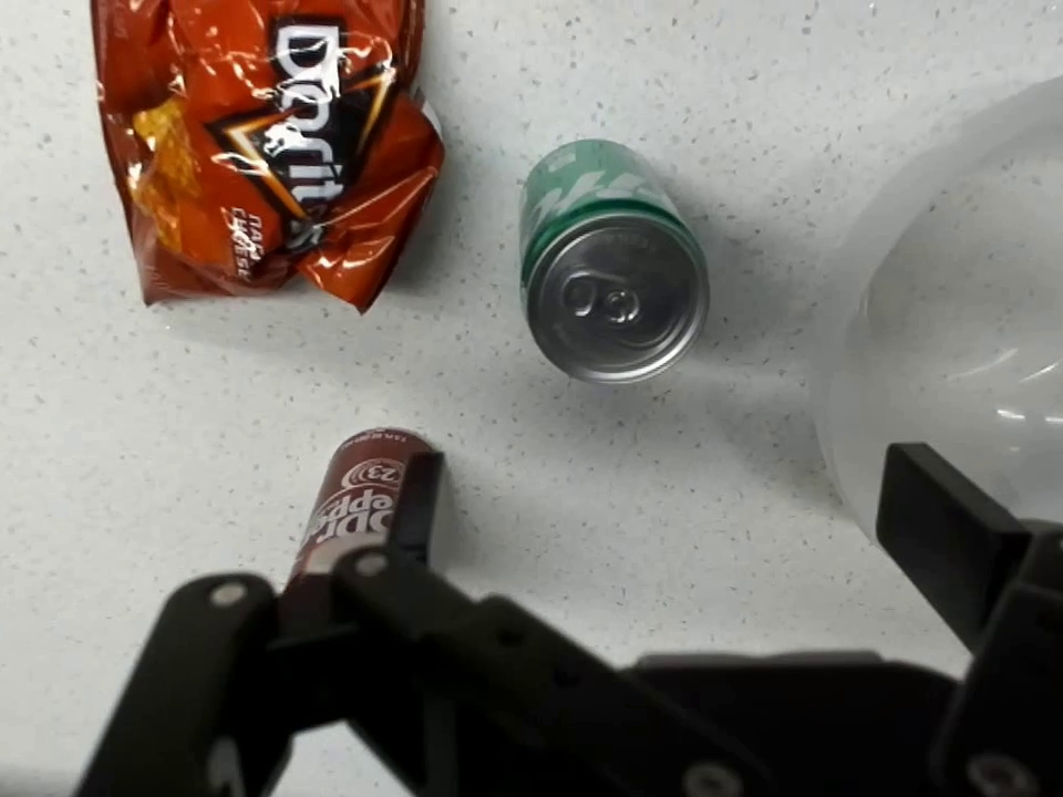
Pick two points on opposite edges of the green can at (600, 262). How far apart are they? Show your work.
True size ~ 5.2 cm
Edge pixels: (519, 270), (703, 252)
Size in the image = sqrt((703 - 519)**2 + (270 - 252)**2) = 185 px
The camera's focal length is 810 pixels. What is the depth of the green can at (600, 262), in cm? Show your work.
Distance = focal length * true size / size in the image = 810 * 5.2 / 185 = 22.8 cm
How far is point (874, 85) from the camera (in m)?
0.302
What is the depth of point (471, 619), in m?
0.097
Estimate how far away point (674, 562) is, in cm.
40.7
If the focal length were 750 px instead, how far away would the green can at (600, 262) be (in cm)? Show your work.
Distance = focal length * true size / size in the image = 750 * 5.2 / 185 = 21.1 cm
